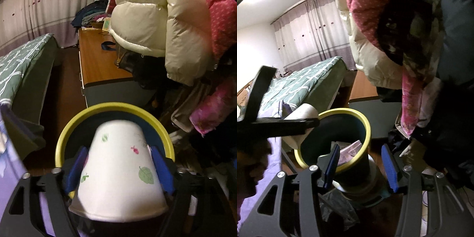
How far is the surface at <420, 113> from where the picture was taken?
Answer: 17.8 centimeters
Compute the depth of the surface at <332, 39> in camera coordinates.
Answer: 230.5 centimeters
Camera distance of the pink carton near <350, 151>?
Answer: 27.7 centimeters
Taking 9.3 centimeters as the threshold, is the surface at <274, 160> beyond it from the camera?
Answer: yes
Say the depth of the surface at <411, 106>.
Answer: 18.0 centimeters
